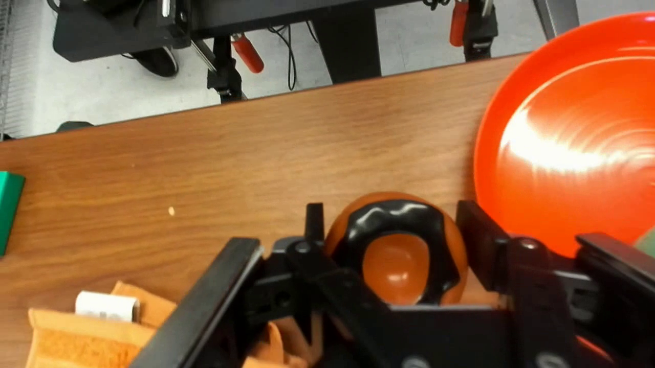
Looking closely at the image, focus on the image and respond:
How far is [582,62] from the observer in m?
0.228

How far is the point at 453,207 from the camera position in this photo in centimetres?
22.6

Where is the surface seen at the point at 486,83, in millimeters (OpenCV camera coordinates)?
(100, -66, 240)

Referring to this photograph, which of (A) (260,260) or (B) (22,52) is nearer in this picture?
(A) (260,260)

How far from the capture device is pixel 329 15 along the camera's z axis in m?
0.349

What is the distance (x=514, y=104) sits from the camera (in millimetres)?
230

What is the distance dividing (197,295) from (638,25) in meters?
0.270

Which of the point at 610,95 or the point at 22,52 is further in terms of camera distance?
the point at 22,52

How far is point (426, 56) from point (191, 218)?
956 mm

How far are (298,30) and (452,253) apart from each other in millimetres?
1140

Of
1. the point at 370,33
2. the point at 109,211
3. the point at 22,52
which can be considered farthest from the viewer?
the point at 22,52

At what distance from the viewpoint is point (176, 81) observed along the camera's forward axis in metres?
1.269

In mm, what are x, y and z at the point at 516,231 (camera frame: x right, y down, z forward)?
(107, 26, 214)

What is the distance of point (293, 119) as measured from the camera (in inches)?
10.24

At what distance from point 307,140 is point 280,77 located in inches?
36.79

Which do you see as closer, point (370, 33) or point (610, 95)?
point (610, 95)

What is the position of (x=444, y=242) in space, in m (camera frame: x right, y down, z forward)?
(0.044, 0.022, 0.145)

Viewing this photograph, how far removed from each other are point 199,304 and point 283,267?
1.26 inches

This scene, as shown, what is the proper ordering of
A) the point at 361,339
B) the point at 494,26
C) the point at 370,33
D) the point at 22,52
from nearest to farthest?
1. the point at 361,339
2. the point at 494,26
3. the point at 370,33
4. the point at 22,52

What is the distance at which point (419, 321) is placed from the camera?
9.0cm

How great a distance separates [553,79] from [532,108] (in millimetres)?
22

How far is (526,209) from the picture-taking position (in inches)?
8.50

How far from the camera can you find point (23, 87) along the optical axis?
140.1cm
